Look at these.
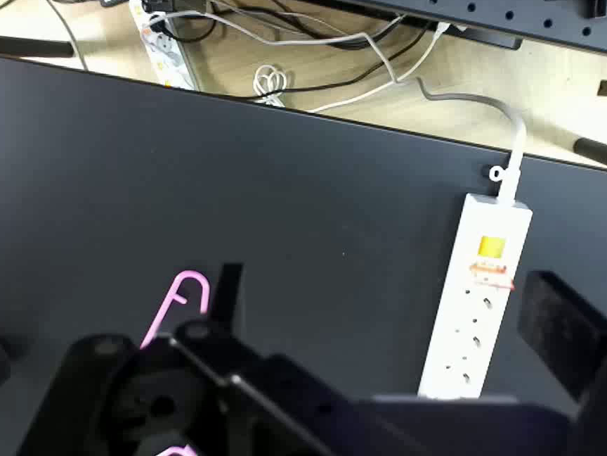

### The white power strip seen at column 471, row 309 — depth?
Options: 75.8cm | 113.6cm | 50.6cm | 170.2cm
50.6cm

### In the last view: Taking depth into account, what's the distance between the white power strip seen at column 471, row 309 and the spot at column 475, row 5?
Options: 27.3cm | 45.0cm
27.3cm

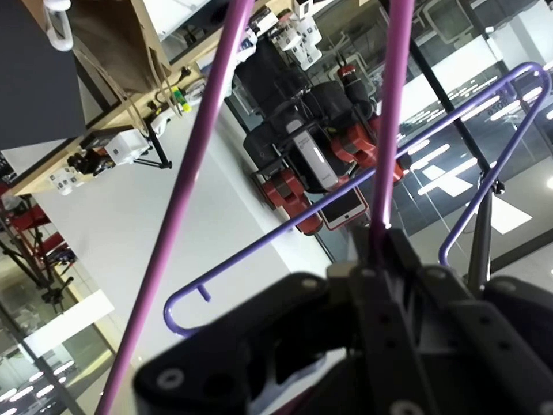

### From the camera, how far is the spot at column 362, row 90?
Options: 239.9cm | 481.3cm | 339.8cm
239.9cm

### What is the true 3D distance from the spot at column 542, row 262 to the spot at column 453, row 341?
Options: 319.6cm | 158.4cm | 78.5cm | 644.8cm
319.6cm

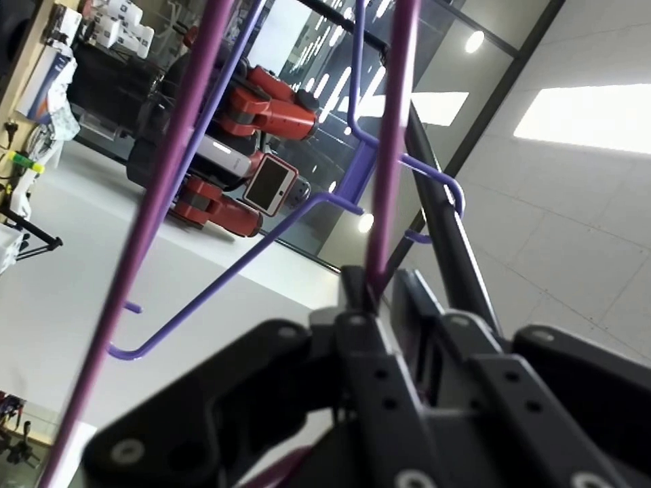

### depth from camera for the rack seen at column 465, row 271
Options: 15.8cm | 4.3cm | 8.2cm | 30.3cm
30.3cm

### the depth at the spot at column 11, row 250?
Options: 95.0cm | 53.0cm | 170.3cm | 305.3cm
170.3cm

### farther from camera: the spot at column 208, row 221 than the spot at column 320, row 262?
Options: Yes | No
No

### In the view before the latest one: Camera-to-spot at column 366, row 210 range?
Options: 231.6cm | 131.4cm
231.6cm

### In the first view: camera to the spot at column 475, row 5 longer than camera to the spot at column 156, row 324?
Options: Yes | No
No

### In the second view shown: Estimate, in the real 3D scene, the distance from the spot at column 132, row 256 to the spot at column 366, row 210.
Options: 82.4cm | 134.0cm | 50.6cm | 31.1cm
134.0cm

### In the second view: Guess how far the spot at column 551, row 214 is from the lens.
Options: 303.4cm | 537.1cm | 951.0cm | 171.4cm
303.4cm

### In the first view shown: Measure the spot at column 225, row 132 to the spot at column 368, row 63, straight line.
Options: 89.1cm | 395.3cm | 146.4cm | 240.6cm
89.1cm

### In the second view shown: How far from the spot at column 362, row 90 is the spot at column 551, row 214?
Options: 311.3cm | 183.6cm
183.6cm

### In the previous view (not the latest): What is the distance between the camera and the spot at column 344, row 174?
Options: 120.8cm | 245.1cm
245.1cm

